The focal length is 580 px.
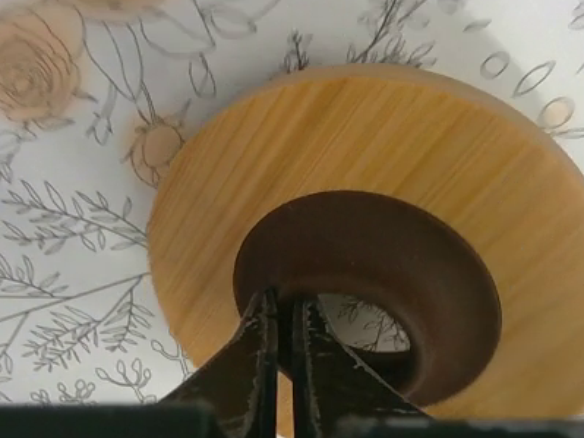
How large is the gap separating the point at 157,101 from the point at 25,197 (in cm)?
4.9

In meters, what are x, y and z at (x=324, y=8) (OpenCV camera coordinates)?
(0.008, -0.050, 0.138)

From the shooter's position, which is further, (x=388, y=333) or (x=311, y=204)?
(x=388, y=333)

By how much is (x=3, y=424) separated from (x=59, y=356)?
172 mm

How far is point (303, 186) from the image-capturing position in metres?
0.132

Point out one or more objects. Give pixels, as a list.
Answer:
- amber ring (406, 153)

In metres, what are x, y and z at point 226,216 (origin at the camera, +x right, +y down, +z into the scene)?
(-0.016, -0.001, 0.142)

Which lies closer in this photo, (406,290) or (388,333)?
(406,290)

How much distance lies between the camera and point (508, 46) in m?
0.143

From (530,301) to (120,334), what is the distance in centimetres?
12.5

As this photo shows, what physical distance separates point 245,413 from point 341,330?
11.6 centimetres

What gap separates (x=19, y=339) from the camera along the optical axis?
0.613ft

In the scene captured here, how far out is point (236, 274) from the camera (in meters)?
0.149

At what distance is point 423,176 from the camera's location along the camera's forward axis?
12.4 cm

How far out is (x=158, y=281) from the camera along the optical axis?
0.158m

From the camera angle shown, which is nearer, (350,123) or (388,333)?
(350,123)

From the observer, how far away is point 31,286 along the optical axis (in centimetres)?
17.7

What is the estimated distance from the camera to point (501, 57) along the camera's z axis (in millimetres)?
144
